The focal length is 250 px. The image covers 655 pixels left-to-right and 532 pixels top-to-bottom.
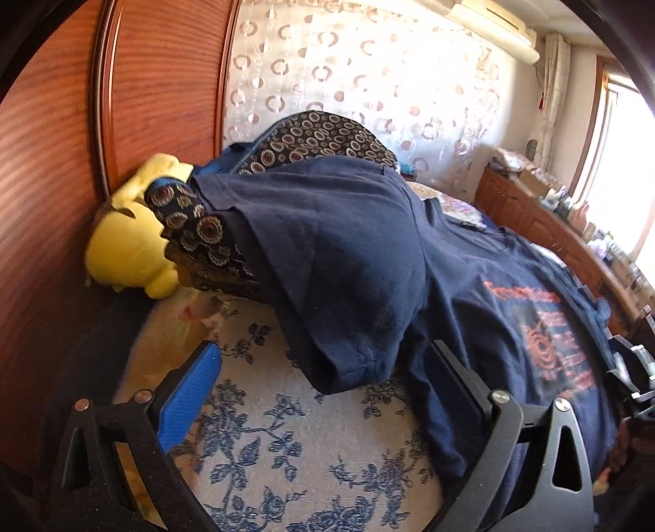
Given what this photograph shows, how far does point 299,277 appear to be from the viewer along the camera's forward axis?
0.376 feet

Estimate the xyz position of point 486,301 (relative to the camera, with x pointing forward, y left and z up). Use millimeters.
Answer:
(219, -168, -27)

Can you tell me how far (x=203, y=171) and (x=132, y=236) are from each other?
0.307m

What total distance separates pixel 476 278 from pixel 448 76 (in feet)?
6.720

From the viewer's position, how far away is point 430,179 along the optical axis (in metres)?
1.887

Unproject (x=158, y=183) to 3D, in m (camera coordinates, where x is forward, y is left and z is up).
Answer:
(0.123, 0.099, 0.056)

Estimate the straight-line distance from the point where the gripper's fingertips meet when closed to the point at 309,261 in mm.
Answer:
44

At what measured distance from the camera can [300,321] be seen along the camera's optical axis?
4.36 inches

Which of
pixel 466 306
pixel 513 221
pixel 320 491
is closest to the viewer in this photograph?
pixel 320 491

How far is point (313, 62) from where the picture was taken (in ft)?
4.490

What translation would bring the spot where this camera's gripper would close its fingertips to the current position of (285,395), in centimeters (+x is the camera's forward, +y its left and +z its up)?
(1.2, 2.2, -3.9)

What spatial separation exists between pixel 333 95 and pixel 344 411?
1999 mm

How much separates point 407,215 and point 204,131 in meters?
0.999

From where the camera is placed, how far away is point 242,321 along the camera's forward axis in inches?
6.95

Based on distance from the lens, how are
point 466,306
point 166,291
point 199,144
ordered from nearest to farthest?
point 466,306
point 166,291
point 199,144

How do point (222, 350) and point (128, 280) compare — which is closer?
point (222, 350)

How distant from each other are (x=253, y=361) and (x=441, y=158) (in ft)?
7.128

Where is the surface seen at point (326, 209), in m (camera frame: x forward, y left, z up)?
(0.140, -0.003, 0.037)

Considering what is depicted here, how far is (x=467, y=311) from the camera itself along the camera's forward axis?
0.656 ft

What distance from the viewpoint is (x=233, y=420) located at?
123 mm

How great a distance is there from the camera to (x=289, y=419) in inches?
5.18

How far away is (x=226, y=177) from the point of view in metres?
0.168

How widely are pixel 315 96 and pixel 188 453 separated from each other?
6.694 ft

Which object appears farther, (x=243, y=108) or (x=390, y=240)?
(x=243, y=108)

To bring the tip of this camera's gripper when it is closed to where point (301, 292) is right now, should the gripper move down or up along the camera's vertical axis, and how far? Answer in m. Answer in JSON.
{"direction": "up", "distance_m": 0.027}

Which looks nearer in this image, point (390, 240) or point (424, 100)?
point (390, 240)

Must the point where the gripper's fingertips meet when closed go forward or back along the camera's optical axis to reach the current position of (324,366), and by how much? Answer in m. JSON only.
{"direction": "back", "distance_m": 0.023}
